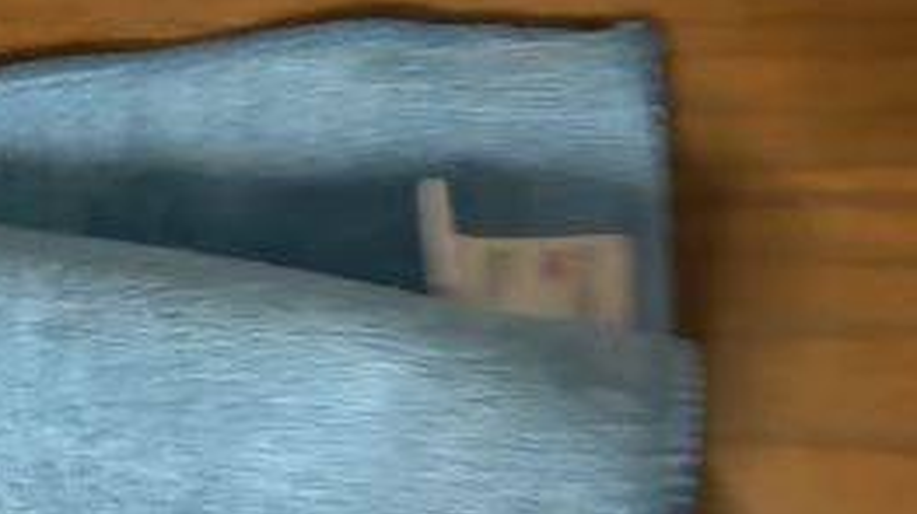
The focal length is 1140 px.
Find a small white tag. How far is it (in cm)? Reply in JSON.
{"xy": [561, 277], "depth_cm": 16.9}
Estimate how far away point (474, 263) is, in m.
0.172
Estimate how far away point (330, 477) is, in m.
0.162
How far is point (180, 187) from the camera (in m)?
0.182
